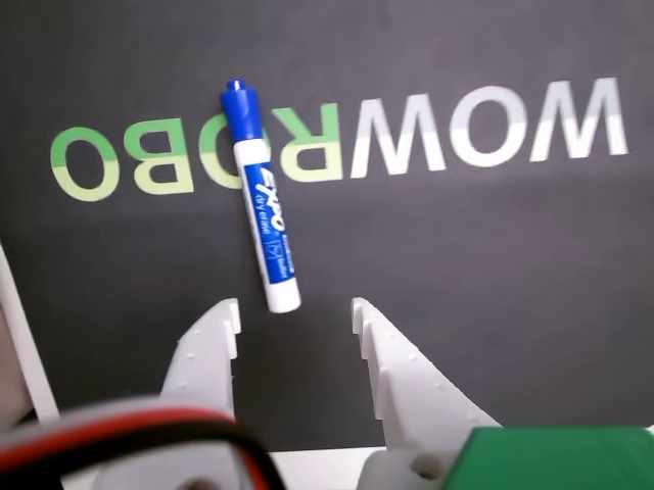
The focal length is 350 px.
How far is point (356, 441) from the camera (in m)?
0.235
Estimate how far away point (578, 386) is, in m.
0.220
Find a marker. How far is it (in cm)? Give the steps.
Location: (239, 99)
Opposite edges: (234, 80), (288, 310)
Span in pixels = sqrt((288 - 234)**2 + (310 - 80)**2) = 236 px
Physical span ~ 12.1 cm
Distance from the camera = focal length * physical span / span in pixels = 350 * 12.1 / 236 = 17.9 cm
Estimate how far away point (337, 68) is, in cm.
18.1
